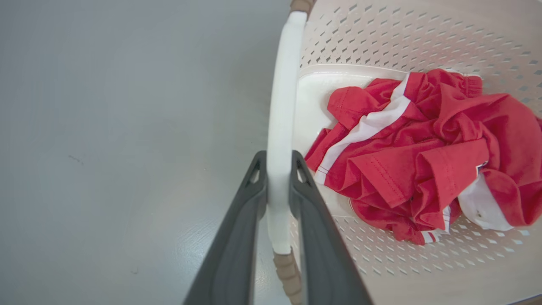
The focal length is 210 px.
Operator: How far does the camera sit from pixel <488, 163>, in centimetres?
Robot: approx. 17.8 centimetres
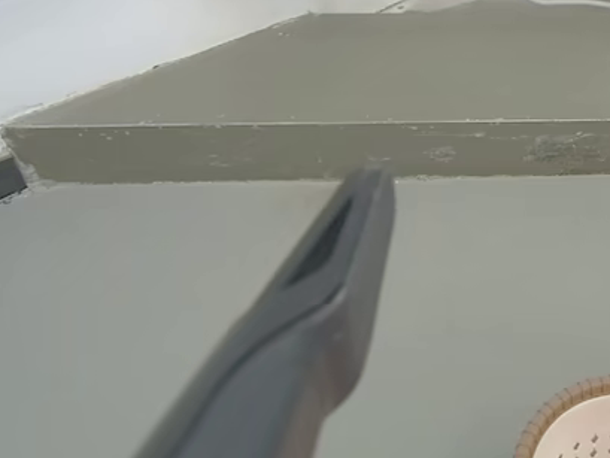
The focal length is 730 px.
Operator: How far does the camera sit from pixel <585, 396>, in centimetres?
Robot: approx. 42.3 centimetres
